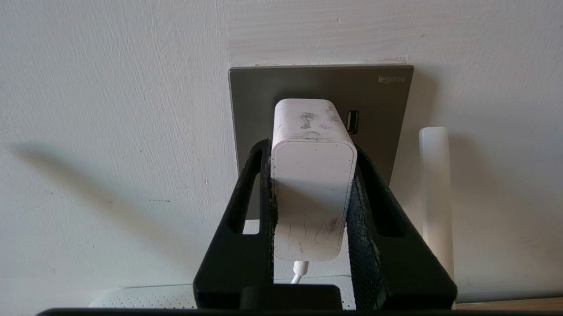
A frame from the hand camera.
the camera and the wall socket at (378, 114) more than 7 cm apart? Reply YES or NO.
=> YES.
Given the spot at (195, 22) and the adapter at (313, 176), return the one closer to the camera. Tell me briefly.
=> The adapter at (313, 176) is closer.
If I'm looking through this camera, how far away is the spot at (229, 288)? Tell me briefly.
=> Maybe 6.7 cm.
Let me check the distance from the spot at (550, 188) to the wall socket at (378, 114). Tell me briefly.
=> Around 13.1 cm.
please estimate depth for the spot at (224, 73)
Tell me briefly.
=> The spot at (224, 73) sits about 13.8 cm away.
